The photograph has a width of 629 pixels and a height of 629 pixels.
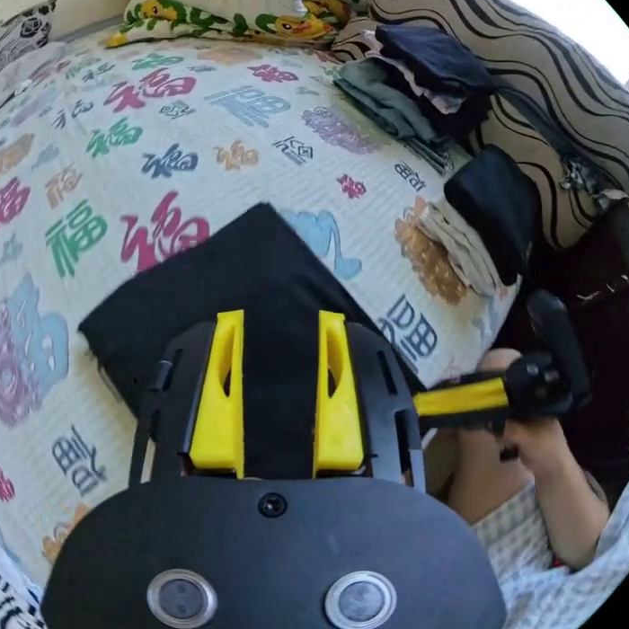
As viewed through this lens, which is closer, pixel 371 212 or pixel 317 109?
pixel 371 212

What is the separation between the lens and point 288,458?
0.786 ft

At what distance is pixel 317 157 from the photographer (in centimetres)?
37.7

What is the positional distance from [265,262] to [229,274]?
4.4 cm

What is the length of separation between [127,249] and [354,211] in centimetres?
31.9

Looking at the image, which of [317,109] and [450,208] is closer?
[450,208]

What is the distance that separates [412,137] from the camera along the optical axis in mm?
485

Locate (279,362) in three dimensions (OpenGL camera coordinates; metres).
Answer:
(-0.035, -0.050, -0.259)

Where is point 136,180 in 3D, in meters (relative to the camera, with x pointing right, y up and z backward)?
(-0.250, 0.194, -0.270)

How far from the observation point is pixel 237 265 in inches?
10.77

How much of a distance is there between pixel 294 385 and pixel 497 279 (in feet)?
1.166

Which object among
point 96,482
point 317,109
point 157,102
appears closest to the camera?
point 96,482

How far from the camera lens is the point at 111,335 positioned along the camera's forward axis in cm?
19.7

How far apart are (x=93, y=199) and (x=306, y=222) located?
0.315 m

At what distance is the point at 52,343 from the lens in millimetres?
189

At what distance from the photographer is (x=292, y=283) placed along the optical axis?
0.941 feet

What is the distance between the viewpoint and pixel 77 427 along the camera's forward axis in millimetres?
179

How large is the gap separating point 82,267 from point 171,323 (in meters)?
0.156

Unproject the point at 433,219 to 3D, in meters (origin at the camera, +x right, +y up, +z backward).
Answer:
(0.196, 0.149, -0.371)

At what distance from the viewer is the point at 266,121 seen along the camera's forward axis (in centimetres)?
37.6

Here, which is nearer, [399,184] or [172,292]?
[172,292]

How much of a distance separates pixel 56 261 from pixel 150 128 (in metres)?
0.283

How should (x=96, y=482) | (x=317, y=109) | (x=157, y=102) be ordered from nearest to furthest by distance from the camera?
(x=96, y=482) → (x=157, y=102) → (x=317, y=109)
